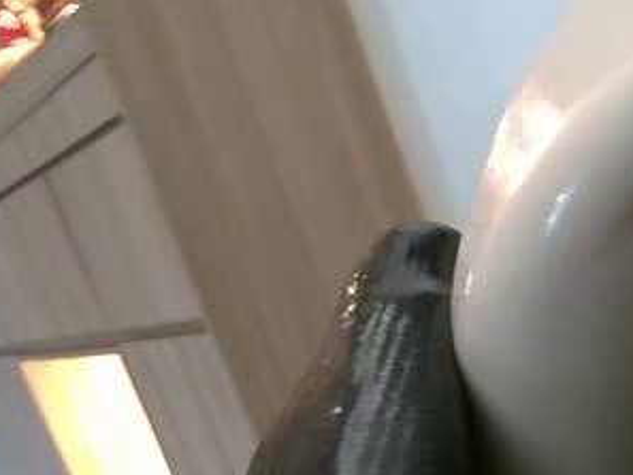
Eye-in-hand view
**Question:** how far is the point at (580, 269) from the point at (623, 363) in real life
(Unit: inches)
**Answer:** approx 0.3 in

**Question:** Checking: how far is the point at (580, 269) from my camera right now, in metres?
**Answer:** Roughly 0.058 m.

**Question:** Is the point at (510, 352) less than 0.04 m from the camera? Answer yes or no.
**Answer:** No.

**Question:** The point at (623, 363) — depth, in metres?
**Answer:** Around 0.061 m.

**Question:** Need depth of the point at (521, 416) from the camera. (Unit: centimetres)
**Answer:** I'd estimate 6.5 cm.

